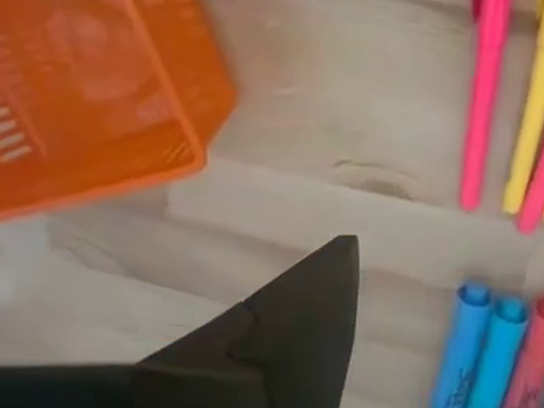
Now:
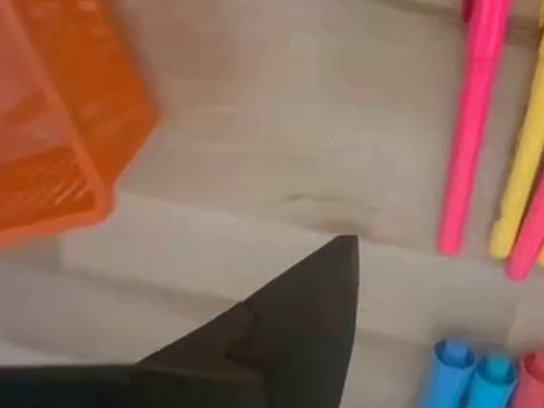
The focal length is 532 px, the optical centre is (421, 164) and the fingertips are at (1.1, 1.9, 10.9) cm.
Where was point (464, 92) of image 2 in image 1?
[476, 74]
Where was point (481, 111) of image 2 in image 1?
[490, 90]
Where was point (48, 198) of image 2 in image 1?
[161, 157]
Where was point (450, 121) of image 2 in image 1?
[467, 99]
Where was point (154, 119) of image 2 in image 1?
[237, 100]
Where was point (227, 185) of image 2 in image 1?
[292, 152]
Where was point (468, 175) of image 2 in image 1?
[482, 143]
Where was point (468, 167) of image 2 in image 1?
[481, 136]
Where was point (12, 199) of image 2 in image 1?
[134, 159]
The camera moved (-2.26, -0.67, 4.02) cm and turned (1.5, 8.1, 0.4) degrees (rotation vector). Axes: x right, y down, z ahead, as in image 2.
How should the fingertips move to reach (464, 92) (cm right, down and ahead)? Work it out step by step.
Match in image 1: (476, 74)
Lens distortion: small
Without the rotation = (476, 74) rotated by (-1.5, -8.1, -0.4) degrees = (400, 89)
Shift in x = 400 - 464 = -64 px
Pixels from centre = 400 - 421 = -21 px
Depth = (focal length · move right - pixels from centre · move ahead) / shift = (532 · (-2.26) - (-21) · 4.02) / (-64) = (-1202.32 - (-84.42)) / (-64) = -1117.9 / (-64) = 17.5 cm
Right of the camera = (x - centre x) · depth / focal length = (464 - 421) · 17.5 / 532 = 1.4 cm
Down from the camera = (y - centre y) · depth / focal length = (92 - 164) · 17.5 / 532 = -2.4 cm
From the fingertips = (right, down, depth) - fingertips = (1.4, -2.4, 17.5) - (1.1, 1.9, 10.9) = (0.3, -4.3, 6.6) cm
Would the fingertips close on that exact spot? no
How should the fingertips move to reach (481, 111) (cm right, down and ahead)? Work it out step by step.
Match in image 1: (490, 90)
Lens distortion: small
Without the rotation = (490, 90) rotated by (-1.5, -8.1, -0.4) degrees = (414, 105)
Shift in x = 414 - 481 = -67 px
Pixels from centre = 414 - 421 = -7 px
Depth = (focal length · move right - pixels from centre · move ahead) / shift = (532 · (-2.26) - (-7) · 4.02) / (-67) = (-1202.32 - (-28.14)) / (-67) = -1174.18 / (-67) = 17.5 cm
Right of the camera = (x - centre x) · depth / focal length = (481 - 421) · 17.5 / 532 = 2.0 cm
Down from the camera = (y - centre y) · depth / focal length = (111 - 164) · 17.5 / 532 = -1.7 cm
From the fingertips = (right, down, depth) - fingertips = (2.0, -1.7, 17.5) - (1.1, 1.9, 10.9) = (0.9, -3.6, 6.6) cm
Would the fingertips close on that exact spot? no
